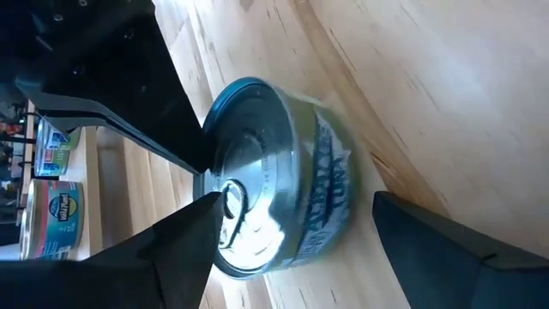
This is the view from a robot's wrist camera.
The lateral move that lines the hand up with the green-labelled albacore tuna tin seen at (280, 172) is 0.8 cm to the left.
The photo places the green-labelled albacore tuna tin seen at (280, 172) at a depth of 10.7 cm.
